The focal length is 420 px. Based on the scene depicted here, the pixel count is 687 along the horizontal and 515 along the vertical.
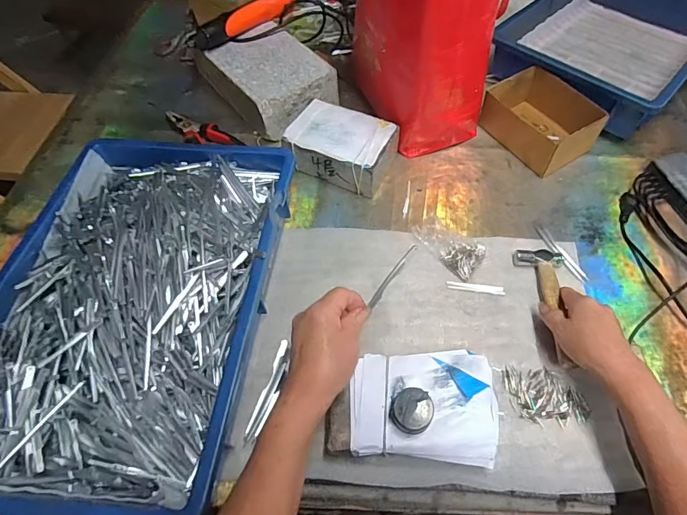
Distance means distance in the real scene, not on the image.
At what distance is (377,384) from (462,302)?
6.22 inches

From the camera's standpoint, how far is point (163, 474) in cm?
40.4

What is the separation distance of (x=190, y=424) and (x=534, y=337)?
38.4cm

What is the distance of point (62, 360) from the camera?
44.0 cm

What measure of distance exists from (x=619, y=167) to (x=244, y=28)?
0.633 meters

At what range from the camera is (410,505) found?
412mm

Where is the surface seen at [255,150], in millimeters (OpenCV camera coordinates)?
(-119, -149, 583)

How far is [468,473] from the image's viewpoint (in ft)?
1.310

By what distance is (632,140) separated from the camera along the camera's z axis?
0.628 meters

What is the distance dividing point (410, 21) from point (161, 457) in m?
0.517

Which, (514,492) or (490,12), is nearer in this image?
(514,492)

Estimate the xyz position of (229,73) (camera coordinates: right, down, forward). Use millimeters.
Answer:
(-171, -280, 642)

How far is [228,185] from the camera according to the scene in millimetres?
530

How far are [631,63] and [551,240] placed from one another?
0.439 meters

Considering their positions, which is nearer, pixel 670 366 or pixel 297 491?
pixel 297 491

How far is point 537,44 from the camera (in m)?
0.729

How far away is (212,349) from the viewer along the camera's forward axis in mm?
457

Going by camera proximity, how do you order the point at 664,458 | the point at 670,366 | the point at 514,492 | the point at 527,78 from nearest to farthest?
the point at 664,458 < the point at 514,492 < the point at 670,366 < the point at 527,78

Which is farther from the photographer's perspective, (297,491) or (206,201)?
(206,201)

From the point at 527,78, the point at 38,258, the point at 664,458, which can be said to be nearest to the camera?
the point at 664,458

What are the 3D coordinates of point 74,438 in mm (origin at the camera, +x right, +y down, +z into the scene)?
(-248, 168, 420)

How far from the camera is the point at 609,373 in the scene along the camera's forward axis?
367mm

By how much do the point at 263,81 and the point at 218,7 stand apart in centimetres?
29.8
